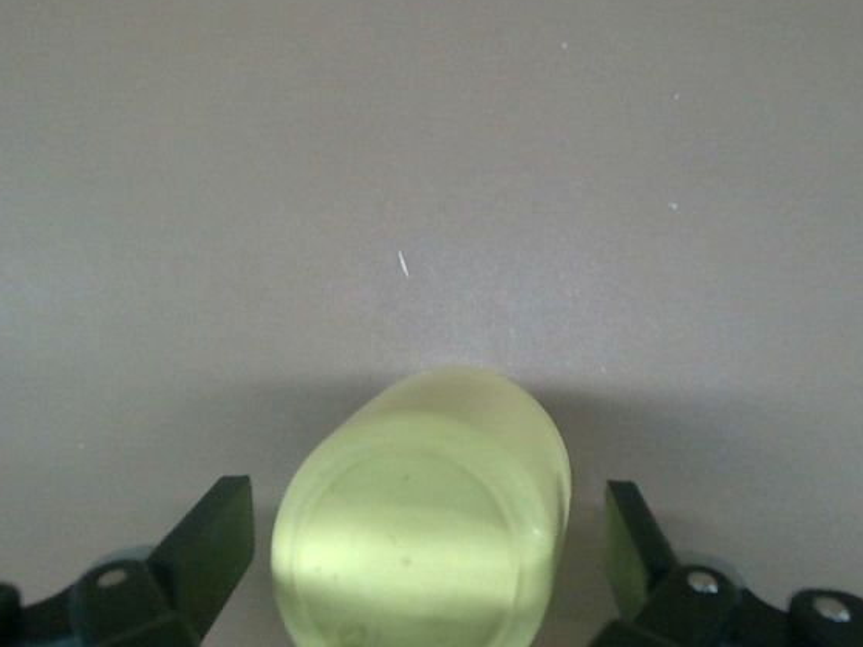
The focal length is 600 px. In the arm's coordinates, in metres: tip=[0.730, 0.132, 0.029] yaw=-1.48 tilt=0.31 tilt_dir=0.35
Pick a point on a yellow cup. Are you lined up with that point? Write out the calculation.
Yellow cup: pixel (419, 527)
Going straight down, the gripper lands at: (434, 495)
Gap right in the picture ≈ 0.004 m
Gap up in the picture ≈ 0.004 m
Picture right, in the arm's axes = (cos(yaw), sin(yaw)) = (cos(-1.48), sin(-1.48)) = (0.091, -0.996)
Picture up, in the arm's axes = (-sin(yaw), cos(yaw)) = (0.996, 0.091)
Move = gap right * picture right + gap up * picture up = 0.004 * (0.091, -0.996) + 0.004 * (0.996, 0.091) = (0.004, -0.004) m
New position = tip + move = (0.730, 0.132) + (0.004, -0.004) = (0.734, 0.128) m
Length of the move = sqrt(0.004^2 + (-0.004)^2) = 0.006 m
Lined up (within 0.02 m)? 0.006 < 0.02, so yes
